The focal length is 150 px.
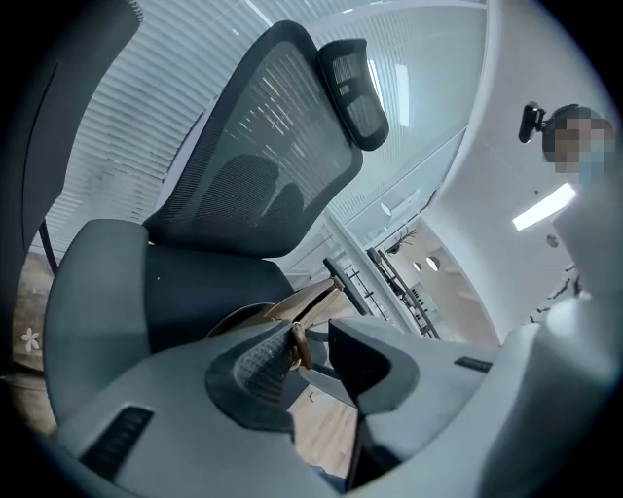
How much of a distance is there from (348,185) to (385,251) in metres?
2.75

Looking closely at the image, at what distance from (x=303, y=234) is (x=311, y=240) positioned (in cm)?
58.2

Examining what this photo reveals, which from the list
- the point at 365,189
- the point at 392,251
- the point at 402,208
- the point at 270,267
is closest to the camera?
the point at 270,267

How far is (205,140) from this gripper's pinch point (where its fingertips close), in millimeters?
314

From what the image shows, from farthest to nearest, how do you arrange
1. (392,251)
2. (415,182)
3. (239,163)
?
1. (392,251)
2. (415,182)
3. (239,163)

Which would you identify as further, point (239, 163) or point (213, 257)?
point (213, 257)

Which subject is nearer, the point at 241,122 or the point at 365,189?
the point at 241,122

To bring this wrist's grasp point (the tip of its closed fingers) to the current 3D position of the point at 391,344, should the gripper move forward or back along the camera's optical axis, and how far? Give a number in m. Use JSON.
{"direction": "back", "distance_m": 0.047}

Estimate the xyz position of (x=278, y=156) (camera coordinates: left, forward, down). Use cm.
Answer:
(7.6, 30.9, -21.9)

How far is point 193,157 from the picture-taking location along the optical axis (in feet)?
0.61

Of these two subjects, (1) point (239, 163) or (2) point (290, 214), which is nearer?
(1) point (239, 163)

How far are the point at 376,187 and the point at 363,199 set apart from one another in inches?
5.18

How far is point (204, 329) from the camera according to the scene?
0.25m

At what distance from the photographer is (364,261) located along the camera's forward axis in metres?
0.68

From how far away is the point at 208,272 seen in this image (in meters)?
0.34

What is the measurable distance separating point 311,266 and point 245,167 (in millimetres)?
1376

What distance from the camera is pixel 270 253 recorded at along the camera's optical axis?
0.54 meters

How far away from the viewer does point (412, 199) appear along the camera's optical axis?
5.254ft

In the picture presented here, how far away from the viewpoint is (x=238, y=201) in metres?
0.31

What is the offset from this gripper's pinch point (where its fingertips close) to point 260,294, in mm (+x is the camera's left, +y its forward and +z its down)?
(168, 331, 91)

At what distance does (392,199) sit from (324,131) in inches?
48.51

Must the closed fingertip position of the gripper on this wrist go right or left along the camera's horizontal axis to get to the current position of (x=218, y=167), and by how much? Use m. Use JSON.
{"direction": "left", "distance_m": 0.186}

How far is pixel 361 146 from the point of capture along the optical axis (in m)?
0.44

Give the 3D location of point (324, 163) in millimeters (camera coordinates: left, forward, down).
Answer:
(-42, 418, -264)

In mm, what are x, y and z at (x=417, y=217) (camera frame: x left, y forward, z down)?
(-2168, 2595, -643)

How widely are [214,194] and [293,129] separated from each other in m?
0.23

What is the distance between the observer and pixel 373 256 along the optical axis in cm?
120.7
